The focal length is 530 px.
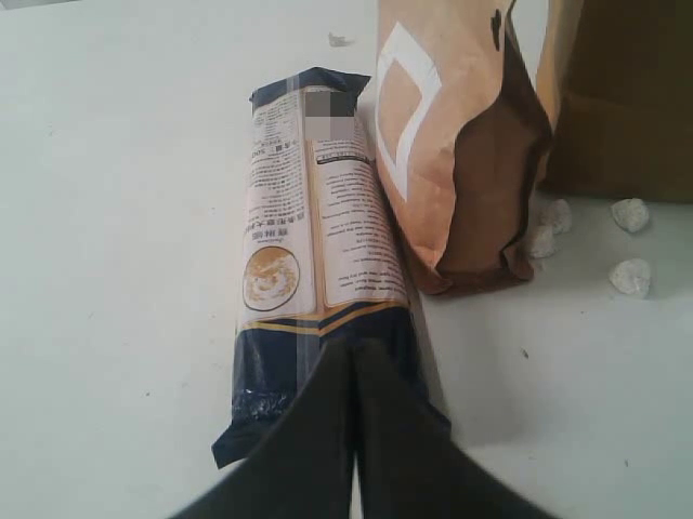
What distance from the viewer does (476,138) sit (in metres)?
0.213

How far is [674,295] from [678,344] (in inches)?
1.12

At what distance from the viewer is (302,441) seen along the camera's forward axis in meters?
0.076

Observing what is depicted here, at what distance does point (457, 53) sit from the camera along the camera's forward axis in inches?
8.54

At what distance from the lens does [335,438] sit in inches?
3.05

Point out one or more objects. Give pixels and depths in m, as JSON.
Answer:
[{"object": "long blue-white package", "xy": [308, 250], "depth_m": 0.280}]

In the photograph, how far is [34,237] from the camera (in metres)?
0.362

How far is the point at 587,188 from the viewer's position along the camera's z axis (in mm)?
298

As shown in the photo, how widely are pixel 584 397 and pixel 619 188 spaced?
0.118m

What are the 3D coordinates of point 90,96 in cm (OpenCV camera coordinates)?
(-23.2, -12.7, 49.2)

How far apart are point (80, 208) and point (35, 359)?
0.405 ft

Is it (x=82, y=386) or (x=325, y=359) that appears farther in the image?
(x=82, y=386)

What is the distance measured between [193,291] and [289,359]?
10.0 cm

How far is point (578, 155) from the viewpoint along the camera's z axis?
28.5 centimetres

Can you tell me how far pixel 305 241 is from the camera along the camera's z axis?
0.935 feet

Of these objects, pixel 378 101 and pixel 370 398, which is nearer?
pixel 370 398

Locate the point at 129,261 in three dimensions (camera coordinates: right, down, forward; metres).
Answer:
(-0.134, 0.016, 0.334)
